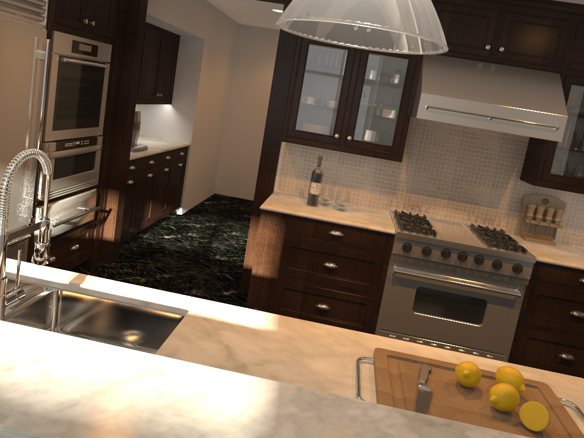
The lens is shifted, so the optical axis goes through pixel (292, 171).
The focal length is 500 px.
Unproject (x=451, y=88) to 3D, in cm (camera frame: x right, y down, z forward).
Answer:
(105, -55, 332)

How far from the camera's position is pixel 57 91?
10.7ft

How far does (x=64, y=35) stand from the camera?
3237 mm

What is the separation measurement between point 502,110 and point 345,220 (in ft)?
4.09

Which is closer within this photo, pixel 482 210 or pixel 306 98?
pixel 306 98

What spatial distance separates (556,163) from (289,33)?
2.17 m

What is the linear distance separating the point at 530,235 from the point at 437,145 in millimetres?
980

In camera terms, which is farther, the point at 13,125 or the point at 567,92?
the point at 567,92

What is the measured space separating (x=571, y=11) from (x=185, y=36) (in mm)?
4101

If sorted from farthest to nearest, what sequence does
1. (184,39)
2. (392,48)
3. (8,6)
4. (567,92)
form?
1. (184,39)
2. (567,92)
3. (8,6)
4. (392,48)

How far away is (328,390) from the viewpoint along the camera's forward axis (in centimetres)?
138

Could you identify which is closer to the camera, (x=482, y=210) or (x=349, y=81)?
(x=349, y=81)

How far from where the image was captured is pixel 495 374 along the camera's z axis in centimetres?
151

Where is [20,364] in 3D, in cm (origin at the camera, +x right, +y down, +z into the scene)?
(-53, 37, 97)

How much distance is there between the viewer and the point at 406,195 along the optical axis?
3976 millimetres

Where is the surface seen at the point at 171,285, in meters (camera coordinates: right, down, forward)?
(-0.99, 0.94, 4.14)

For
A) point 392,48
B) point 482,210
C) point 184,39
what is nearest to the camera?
point 392,48

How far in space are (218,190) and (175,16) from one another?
340 centimetres

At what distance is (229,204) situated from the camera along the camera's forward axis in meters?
7.28

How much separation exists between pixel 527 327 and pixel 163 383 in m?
3.10

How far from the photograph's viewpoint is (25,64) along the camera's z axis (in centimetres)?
293

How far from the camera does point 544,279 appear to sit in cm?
334

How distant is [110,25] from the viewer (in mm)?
3819
